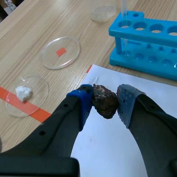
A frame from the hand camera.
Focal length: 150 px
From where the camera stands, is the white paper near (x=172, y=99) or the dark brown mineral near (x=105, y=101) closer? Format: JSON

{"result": "dark brown mineral"}

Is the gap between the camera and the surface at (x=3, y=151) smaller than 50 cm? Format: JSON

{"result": true}

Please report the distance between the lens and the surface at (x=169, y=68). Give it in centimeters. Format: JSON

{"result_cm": 21.4}

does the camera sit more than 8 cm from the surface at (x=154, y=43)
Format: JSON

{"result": true}

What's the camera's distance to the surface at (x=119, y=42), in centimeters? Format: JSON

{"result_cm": 23.7}

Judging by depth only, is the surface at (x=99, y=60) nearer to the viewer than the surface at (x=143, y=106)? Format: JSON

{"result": false}

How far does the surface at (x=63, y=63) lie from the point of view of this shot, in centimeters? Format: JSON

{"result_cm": 29.9}

